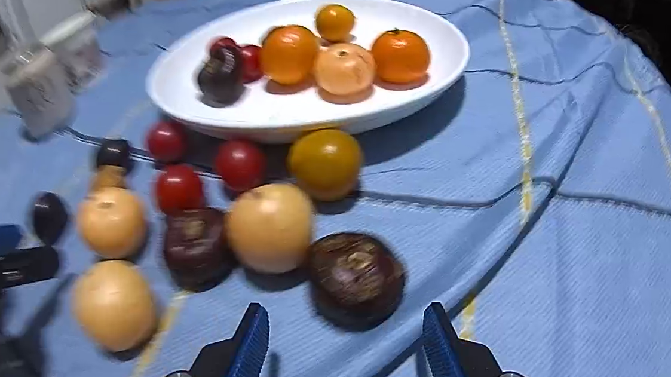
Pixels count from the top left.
Is pulling the dark wrinkled fruit @ column 357, row 270 to the left in the photo a way to move it away from the yellow melon-like fruit @ column 114, row 304? Format: JSON
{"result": "no"}
Suppose a half-photo thumbnail must exclude the yellow melon-like fruit @ column 114, row 304. Which half, right or left, should it show? Format: JSON
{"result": "right"}
